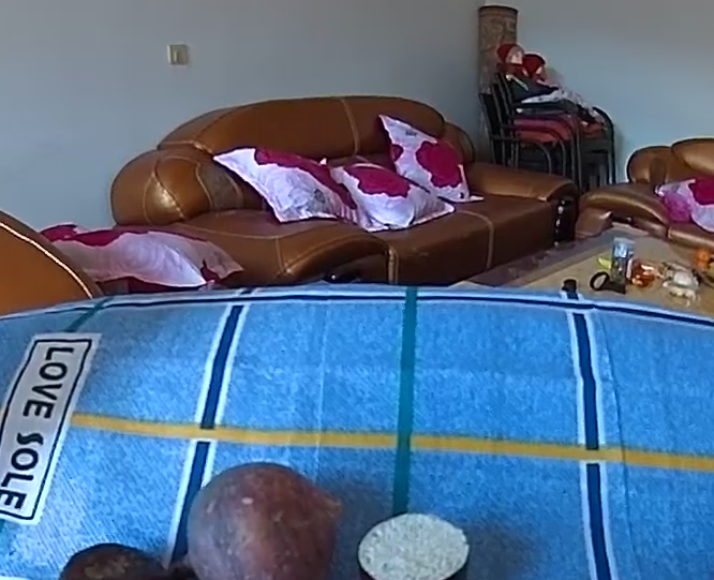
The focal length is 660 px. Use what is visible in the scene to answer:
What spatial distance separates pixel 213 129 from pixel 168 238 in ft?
3.888

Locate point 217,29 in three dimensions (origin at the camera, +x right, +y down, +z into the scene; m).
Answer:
(-0.546, -1.162, 2.658)

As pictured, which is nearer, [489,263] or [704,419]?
[704,419]

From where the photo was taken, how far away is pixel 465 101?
4179 mm

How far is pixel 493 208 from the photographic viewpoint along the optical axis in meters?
2.922

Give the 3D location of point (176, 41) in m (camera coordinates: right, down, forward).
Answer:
(-0.684, -1.067, 2.518)

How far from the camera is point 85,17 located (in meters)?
2.181

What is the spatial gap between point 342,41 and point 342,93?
0.946ft

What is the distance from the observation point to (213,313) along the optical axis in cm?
30.1

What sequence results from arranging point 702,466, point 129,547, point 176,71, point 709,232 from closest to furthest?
point 129,547 < point 702,466 < point 176,71 < point 709,232

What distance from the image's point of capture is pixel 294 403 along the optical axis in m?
0.263

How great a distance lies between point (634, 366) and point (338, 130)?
8.958ft

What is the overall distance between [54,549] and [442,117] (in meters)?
3.702

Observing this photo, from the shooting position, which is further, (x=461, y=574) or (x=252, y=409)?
(x=252, y=409)

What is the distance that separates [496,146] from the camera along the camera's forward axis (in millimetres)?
3959

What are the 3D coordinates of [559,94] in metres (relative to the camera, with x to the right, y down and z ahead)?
(1.209, -1.230, 3.726)

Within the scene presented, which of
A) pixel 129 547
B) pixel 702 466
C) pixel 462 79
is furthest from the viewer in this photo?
pixel 462 79

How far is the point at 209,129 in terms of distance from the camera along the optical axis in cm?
247.5

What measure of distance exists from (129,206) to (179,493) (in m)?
2.253

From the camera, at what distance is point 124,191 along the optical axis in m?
2.338

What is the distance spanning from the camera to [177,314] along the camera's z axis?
0.302 meters

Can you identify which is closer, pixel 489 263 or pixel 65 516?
pixel 65 516

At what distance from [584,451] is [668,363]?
6.4 centimetres
